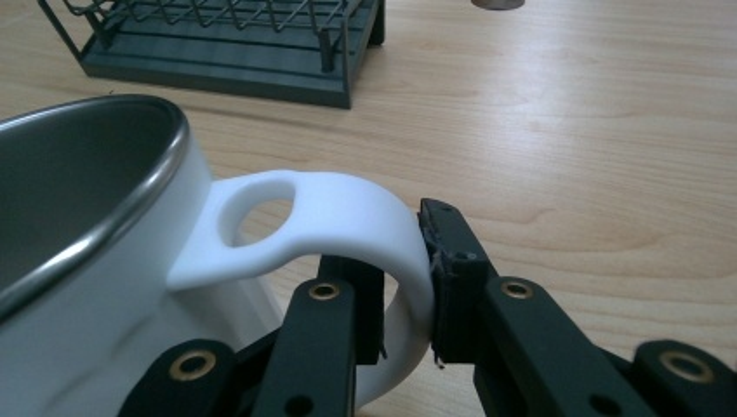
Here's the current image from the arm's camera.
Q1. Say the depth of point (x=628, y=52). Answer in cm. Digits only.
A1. 28.5

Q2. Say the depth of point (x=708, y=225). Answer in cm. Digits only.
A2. 18.0

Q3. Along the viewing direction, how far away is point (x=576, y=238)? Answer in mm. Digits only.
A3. 179

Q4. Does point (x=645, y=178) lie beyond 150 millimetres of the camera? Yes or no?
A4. Yes

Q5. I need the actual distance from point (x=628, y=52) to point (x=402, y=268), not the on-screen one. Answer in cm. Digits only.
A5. 31.2

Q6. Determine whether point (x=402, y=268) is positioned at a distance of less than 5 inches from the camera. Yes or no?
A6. Yes

